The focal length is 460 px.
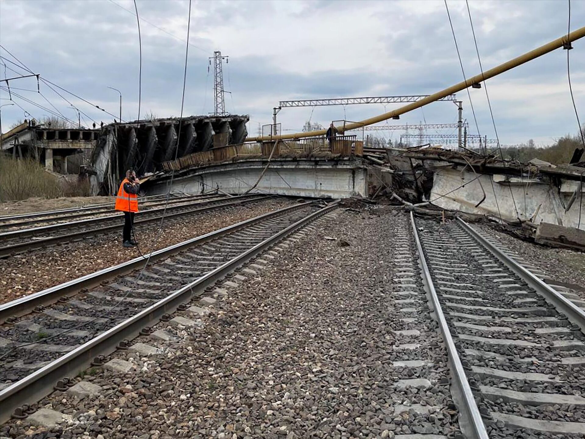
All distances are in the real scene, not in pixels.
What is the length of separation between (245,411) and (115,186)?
28.8m

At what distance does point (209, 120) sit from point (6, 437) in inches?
1195

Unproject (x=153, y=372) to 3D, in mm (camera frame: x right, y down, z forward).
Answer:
(-1282, 1404, 4227)

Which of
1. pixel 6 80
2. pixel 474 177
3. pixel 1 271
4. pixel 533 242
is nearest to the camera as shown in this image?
pixel 1 271

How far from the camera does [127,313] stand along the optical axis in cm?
555

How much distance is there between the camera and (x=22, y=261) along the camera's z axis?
8062mm

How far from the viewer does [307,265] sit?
8.90 m

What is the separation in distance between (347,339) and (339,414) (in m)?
1.67

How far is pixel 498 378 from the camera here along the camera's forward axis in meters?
4.08

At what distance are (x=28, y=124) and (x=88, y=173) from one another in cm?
845

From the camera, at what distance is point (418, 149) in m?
23.1

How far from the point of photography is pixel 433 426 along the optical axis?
3.31m

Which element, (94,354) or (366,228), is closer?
(94,354)

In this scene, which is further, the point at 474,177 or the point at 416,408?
the point at 474,177

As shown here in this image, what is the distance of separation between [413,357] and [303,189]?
20493 millimetres

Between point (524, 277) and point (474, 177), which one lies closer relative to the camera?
point (524, 277)

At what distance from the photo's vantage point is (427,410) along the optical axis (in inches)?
140

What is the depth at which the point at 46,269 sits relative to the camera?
307 inches

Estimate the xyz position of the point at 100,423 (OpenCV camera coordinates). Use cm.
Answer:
(-142, 150, 339)

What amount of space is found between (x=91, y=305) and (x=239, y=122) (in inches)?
1207

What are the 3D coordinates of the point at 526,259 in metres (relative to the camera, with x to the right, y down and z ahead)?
(5.01, 0.85, 9.82)

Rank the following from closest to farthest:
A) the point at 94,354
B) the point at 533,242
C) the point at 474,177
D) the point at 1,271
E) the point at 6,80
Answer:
the point at 94,354
the point at 1,271
the point at 533,242
the point at 6,80
the point at 474,177

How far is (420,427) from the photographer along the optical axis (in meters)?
3.32
